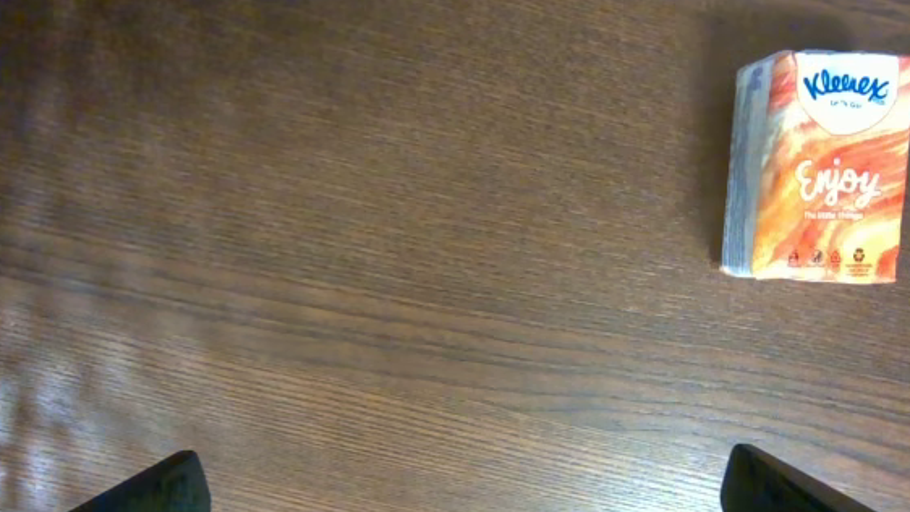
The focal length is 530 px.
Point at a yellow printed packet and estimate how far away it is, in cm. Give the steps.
Pixel: (826, 102)
Opposite edges: (810, 279), (830, 53)
Apparent span = √((830 − 810)² + (279 − 53)²) = 227 px
Real span ≈ 7.3 cm
Depth = focal length × real span / apparent span = 530 × 7.3 / 227 = 17.0 cm
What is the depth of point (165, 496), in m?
0.082
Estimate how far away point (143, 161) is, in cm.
19.6
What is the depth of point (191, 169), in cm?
19.7
